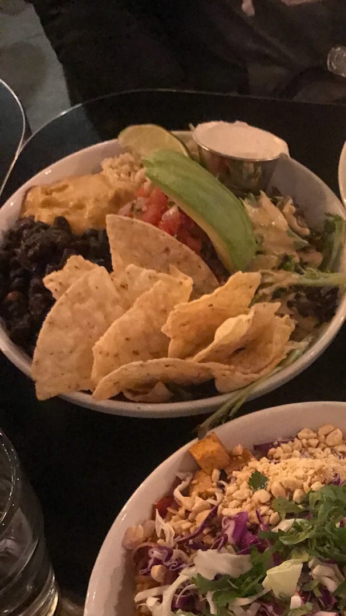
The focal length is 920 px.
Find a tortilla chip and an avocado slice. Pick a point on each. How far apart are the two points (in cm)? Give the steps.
Tortilla chip: pixel (73, 335), depth ≈ 52.8 cm
Avocado slice: pixel (205, 205), depth ≈ 56.7 cm
Offset in the image plane ≈ 11.1 cm
Depth offset = 56.7 − 52.8 = 3.9 cm
Distance = √(offset in the image plane² + depth offset²) = √(11.1² + 3.9²) = 11.8 cm
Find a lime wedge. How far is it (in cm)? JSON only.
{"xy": [150, 139], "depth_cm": 63.4}
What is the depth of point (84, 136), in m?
0.72
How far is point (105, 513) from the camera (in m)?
0.50
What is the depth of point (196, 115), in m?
0.71
